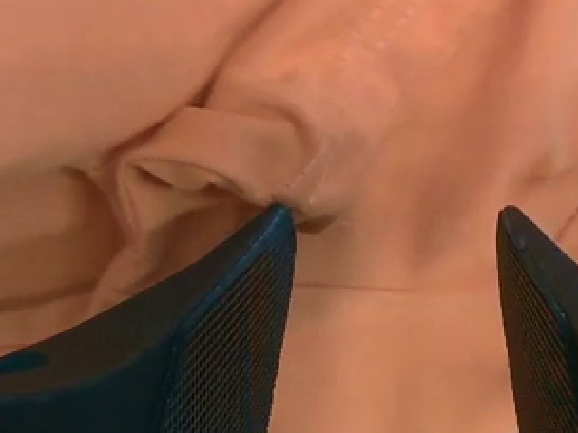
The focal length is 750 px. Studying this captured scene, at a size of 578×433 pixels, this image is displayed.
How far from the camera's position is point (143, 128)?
0.143 m

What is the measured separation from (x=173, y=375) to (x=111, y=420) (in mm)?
16

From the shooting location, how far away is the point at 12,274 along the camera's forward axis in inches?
5.70

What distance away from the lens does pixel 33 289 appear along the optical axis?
0.483 feet

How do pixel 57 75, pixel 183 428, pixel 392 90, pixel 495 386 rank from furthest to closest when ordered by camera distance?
pixel 495 386, pixel 392 90, pixel 57 75, pixel 183 428

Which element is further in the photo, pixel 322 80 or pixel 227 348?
pixel 322 80

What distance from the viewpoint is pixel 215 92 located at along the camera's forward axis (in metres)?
0.147

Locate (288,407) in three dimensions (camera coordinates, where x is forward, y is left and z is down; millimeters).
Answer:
(173, -1, 42)

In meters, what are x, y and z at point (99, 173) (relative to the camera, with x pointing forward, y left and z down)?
(0.144, 0.034, -0.008)

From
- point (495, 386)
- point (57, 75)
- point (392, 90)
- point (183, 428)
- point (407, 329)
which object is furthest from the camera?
point (495, 386)

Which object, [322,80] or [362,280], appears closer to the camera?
[322,80]

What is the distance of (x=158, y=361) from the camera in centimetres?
8.3

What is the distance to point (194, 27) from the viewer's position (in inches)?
5.71

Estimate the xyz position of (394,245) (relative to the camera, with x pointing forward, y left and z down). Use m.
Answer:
(0.177, -0.025, 0.007)

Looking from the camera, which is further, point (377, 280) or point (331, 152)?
point (377, 280)

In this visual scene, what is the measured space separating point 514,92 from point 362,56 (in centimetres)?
4.5

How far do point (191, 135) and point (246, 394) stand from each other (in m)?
0.048

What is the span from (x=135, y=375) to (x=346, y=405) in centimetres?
11.0

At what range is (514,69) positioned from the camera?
6.79 inches

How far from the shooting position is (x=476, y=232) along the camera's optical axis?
17.9 centimetres

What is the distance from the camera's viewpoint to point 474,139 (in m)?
0.175

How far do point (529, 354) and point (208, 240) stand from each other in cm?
6.8
